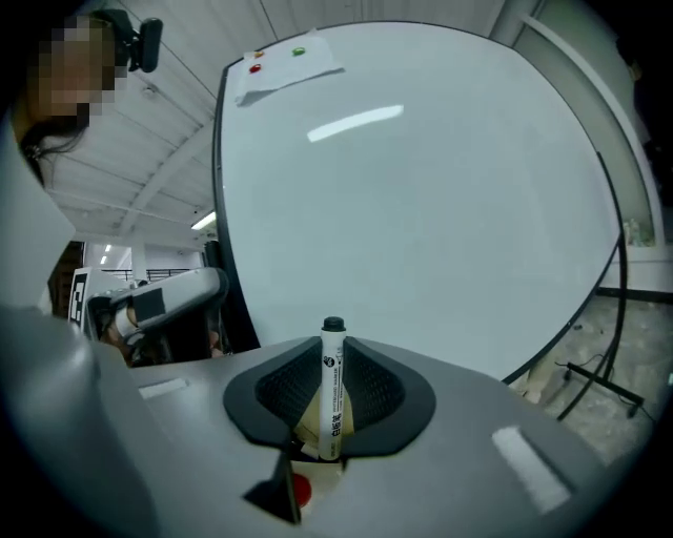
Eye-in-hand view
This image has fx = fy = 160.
> In three-dimensional space, how far apart are the marker near 331,391 and point 410,164 (mm)? Tell me briefly.
I'd say 217 millimetres.
> Between point 381,174 and the marker near 331,391, which is further from where the shot was taken? Tell me briefly.
My answer is point 381,174.
> Which object lies further away from the lens, point 224,208 or point 213,304? Tell me briefly.
I'd go with point 224,208.
> In three-dimensional space, how far apart are point 213,304 and point 224,208 (mm)? Tell me briefly.
Somewhere around 123 millimetres.
